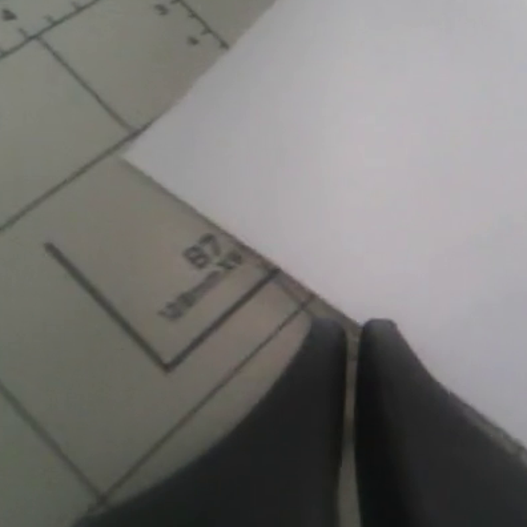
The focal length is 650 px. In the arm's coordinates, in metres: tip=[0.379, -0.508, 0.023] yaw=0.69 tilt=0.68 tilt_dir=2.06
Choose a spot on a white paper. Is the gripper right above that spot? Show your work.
White paper: pixel (471, 135)
Going straight down, the gripper lands at: (363, 401)
Offset right in the image ~ 0.025 m
Offset up in the image ~ 0.061 m
Image right, in the arm's axes = (cos(yaw), sin(yaw)) = (cos(0.69), sin(0.69)) = (0.771, 0.637)
Image up, in the arm's axes = (-sin(yaw), cos(yaw)) = (-0.637, 0.771)
Move = offset right * image right + offset up * image up = 0.025 * (0.771, 0.637) + 0.061 * (-0.637, 0.771) = (-0.020, 0.063) m
Goal = tip + move = (0.379, -0.508) + (-0.020, 0.063) = (0.359, -0.445) m
Length of the move = sqrt((-0.020)**2 + 0.063**2) = 0.066 m
Lined up (within 0.02 m)? 0.066 >= 0.02, so no
